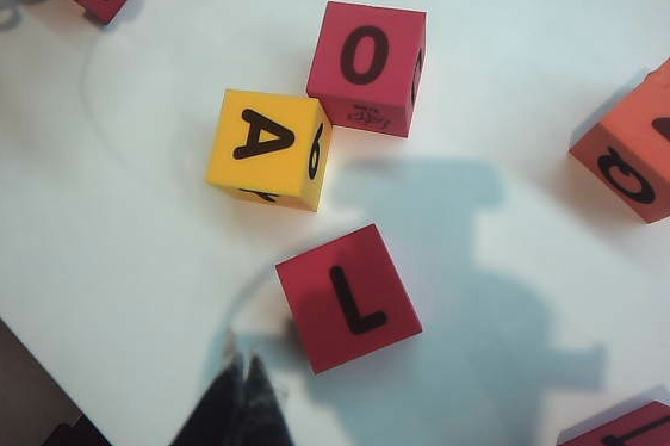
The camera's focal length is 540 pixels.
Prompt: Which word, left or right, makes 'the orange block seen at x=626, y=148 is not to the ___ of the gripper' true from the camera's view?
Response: left

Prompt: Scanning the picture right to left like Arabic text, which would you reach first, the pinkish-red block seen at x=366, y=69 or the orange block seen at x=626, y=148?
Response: the orange block

